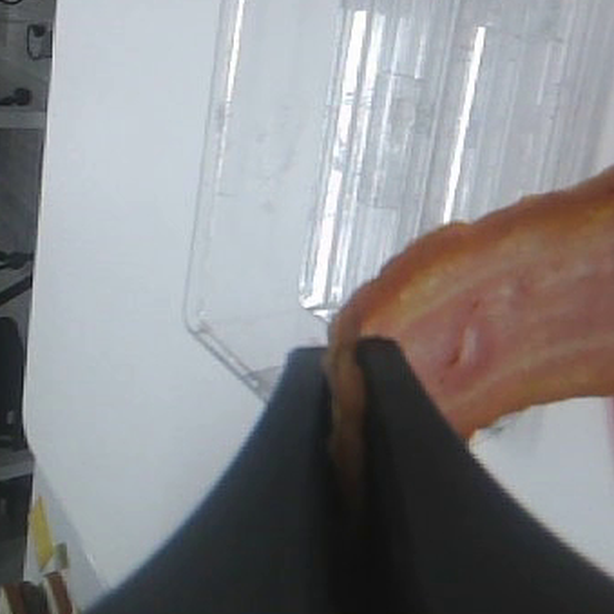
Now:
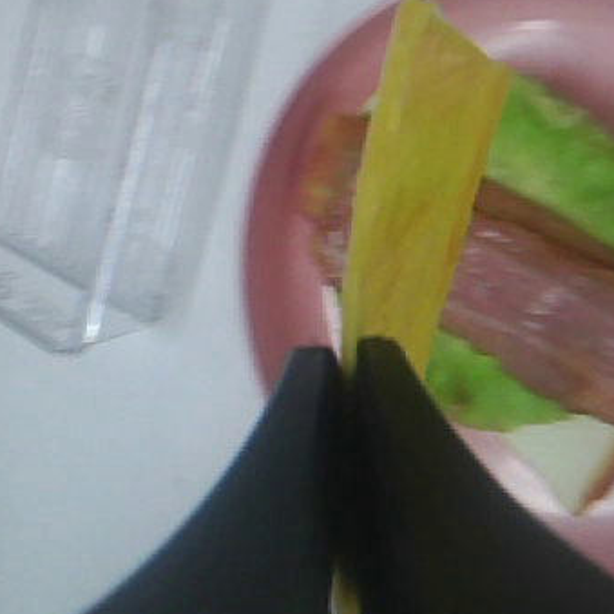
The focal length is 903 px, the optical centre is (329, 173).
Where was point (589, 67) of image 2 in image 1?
out of view
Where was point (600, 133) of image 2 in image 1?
out of view
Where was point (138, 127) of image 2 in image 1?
[460, 161]
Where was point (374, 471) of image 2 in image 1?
on the gripper
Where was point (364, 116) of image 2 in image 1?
out of view
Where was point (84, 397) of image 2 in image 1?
hidden
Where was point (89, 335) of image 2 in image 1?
hidden
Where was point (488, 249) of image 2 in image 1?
out of view
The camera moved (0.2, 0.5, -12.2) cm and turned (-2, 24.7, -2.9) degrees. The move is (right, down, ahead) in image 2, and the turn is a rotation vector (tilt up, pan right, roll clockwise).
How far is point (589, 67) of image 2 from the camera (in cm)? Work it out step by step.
Same point in image 1: out of view, so can't triangulate
Estimated depth ≈ 29.7 cm
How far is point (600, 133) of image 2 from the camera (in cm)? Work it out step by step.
Same point in image 1: out of view, so can't triangulate
Estimated depth ≈ 27.2 cm
